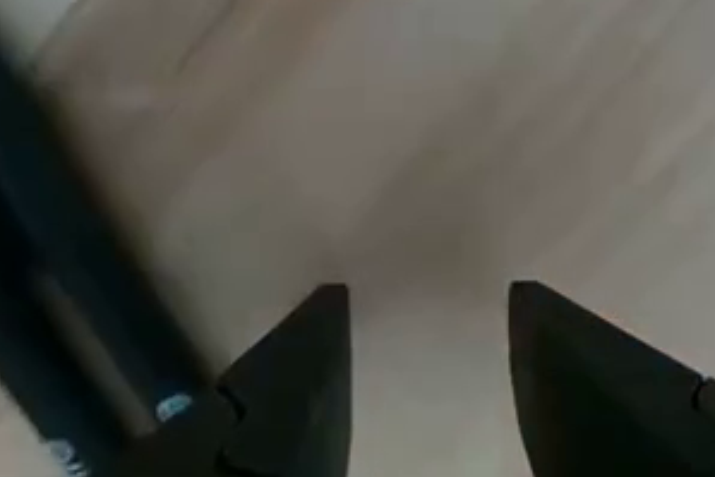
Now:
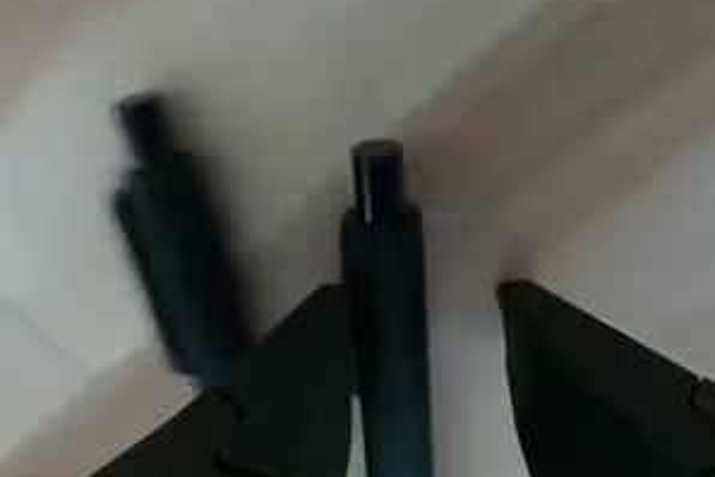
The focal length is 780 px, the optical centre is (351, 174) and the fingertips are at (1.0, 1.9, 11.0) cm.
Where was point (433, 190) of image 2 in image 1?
[94, 67]
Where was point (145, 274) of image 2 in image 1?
out of view
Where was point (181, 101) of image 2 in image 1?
out of view
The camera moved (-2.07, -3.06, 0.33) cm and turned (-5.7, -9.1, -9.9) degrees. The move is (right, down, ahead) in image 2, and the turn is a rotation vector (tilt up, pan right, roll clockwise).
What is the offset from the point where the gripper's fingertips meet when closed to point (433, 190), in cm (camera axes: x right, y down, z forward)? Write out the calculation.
In image 1: (94, 67)
Lens distortion: small
Without the rotation = (94, 67) rotated by (5.7, 9.1, 9.9) degrees = (249, -40)
Disparity in y = -40 − 190 = -230 px
Pixels from centre = -40 − 174 = -214 px
Depth = (focal length × move down − pixels from centre × move ahead) / disparity = (780 × (-3.06) − (-214) × 0.33) / (-230) = (-2386.8 − (-70.62)) / (-230) = -2316.18 / (-230) = 10.1 cm
Right of the camera = (x − centre x) × depth / focal length = (433 − 351) × 10.1 / 780 = 1.1 cm
Down from the camera = (y − centre y) × depth / focal length = (190 − 174) × 10.1 / 780 = 0.2 cm
Offset = (right, down, depth) − fingertips = (1.1, 0.2, 10.1) − (1.0, 1.9, 11.0) = (0.1, -1.7, -0.9) cm
Is that point where the fingertips would close? no
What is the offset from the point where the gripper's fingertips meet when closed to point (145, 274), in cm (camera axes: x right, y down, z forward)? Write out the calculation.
In image 1: out of view, so can't triangulate
Depth by eye ≈ 10.1 cm
Right of the camera = (x − centre x) × depth / focal length = (145 − 351) × 10.1 / 780 = -2.7 cm
Down from the camera = (y − centre y) × depth / focal length = (274 − 174) × 10.1 / 780 = 1.3 cm
Offset = (right, down, depth) − fingertips = (-2.7, 1.3, 10.1) − (1.0, 1.9, 11.0) = (-3.7, -0.6, -0.9) cm
Is that point where the fingertips would close? maybe
